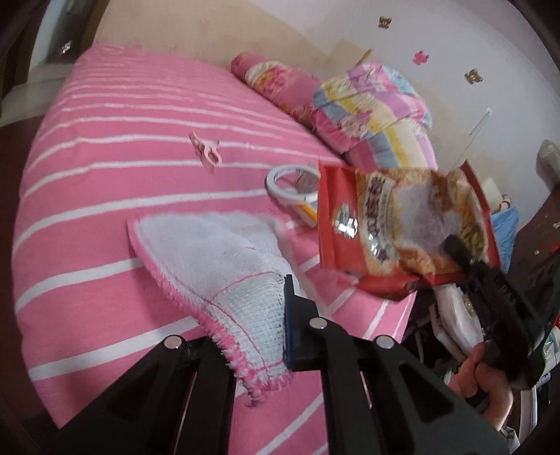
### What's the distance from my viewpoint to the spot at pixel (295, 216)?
33.9 cm from the camera.

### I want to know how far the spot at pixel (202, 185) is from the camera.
Approximately 26.6 cm.

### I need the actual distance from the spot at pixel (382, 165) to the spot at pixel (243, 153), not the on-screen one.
Roughly 47.6 cm in a straight line.

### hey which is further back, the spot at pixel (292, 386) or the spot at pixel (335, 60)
It would be the spot at pixel (335, 60).

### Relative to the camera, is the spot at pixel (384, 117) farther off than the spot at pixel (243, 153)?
yes

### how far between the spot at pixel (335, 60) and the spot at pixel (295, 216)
226.3 cm

